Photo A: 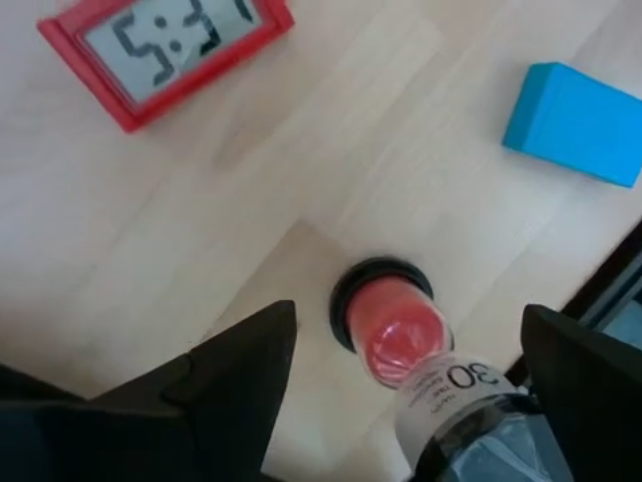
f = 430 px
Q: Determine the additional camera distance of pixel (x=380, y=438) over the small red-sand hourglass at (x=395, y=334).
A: Estimated 63 mm.
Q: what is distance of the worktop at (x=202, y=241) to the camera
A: 167 mm.
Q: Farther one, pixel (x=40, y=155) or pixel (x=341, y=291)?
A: Pixel (x=341, y=291) is further.
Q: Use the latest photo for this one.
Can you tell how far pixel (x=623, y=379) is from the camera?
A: The depth is 64 mm.
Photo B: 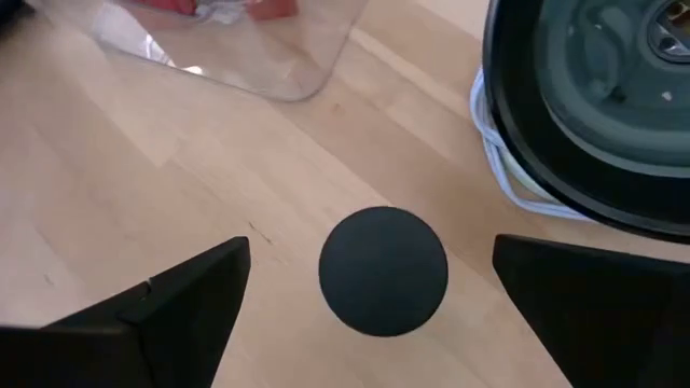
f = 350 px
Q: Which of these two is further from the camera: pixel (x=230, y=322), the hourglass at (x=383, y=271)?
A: the hourglass at (x=383, y=271)
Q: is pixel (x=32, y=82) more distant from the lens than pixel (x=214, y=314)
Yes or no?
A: Yes
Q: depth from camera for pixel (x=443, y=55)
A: Estimated at 262 mm.
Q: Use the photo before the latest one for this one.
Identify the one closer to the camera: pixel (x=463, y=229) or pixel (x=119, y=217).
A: It looks like pixel (x=119, y=217) is nearer.
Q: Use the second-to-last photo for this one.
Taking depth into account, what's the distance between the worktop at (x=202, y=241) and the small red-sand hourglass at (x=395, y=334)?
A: Approximately 79 mm.
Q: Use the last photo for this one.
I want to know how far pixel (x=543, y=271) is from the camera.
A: The depth is 85 mm.
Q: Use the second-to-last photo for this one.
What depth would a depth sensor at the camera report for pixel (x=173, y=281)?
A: 170 mm.
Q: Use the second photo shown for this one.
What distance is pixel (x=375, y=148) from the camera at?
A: About 246 mm.
